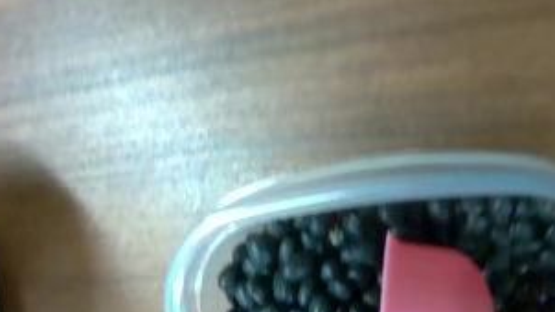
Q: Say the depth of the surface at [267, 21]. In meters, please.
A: It's 0.267 m away.
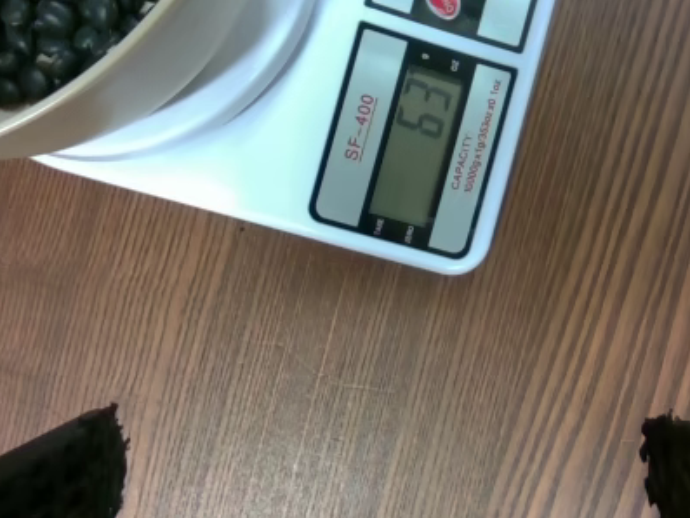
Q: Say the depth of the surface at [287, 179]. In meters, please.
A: It's 0.188 m away.
